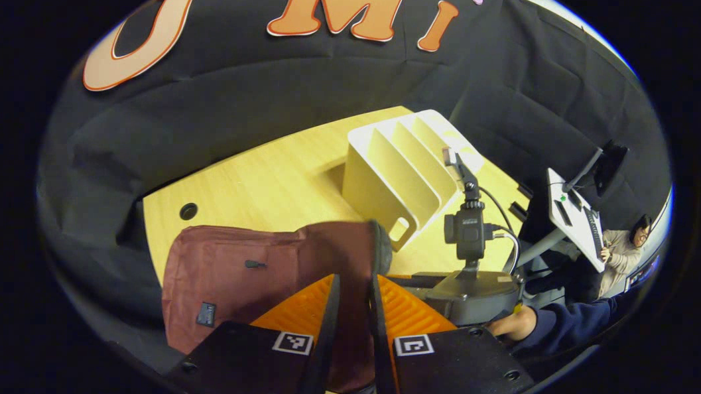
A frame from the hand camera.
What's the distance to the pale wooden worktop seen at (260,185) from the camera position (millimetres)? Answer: 526 mm.
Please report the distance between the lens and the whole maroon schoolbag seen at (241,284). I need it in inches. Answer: 11.6 in.
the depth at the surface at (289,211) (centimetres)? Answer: 48.8 cm.
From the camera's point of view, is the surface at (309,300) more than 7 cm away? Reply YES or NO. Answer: YES.
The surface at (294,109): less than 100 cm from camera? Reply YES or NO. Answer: YES.
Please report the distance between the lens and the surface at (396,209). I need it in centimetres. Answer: 39.4 cm.
